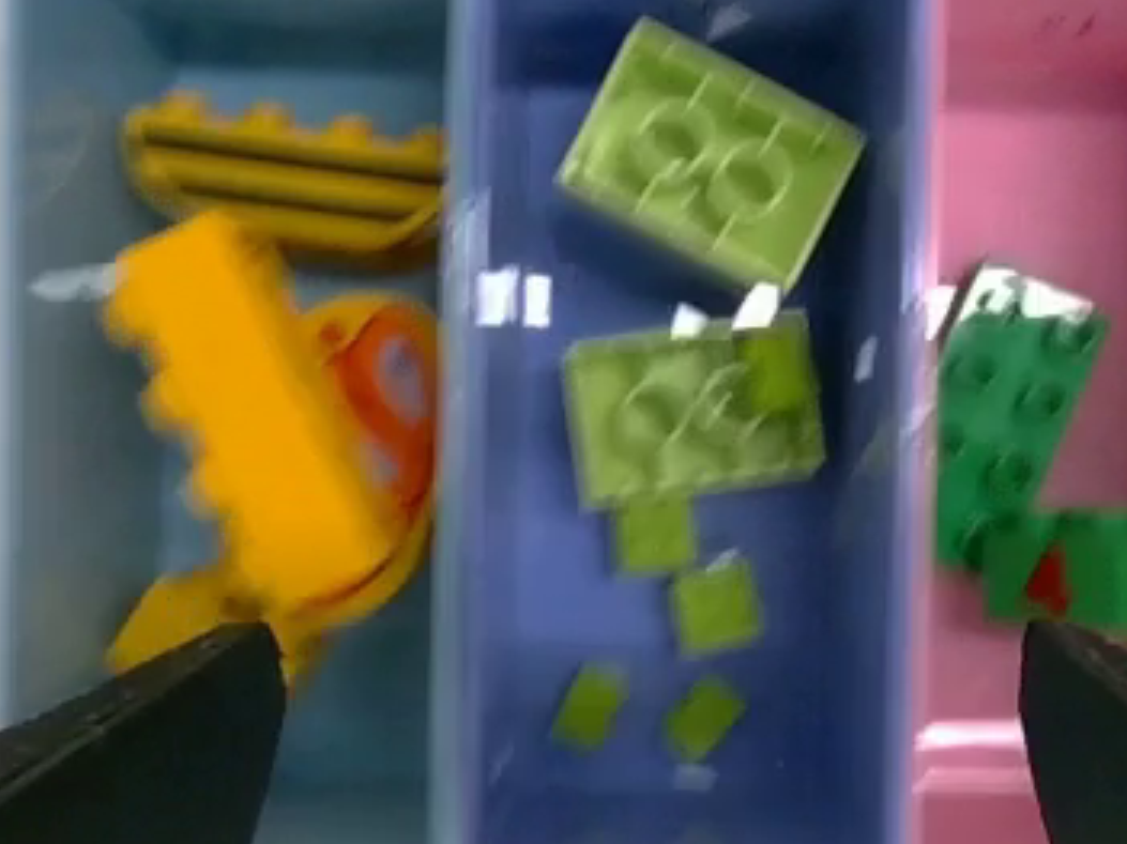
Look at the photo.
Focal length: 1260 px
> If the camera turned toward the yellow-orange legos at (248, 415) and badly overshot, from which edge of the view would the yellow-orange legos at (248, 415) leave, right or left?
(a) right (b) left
a
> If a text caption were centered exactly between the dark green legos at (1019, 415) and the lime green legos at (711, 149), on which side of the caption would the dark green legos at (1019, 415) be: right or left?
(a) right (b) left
a
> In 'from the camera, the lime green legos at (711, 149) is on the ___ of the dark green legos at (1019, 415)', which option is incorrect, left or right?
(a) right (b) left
a
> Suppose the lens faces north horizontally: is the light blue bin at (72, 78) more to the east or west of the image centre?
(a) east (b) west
b
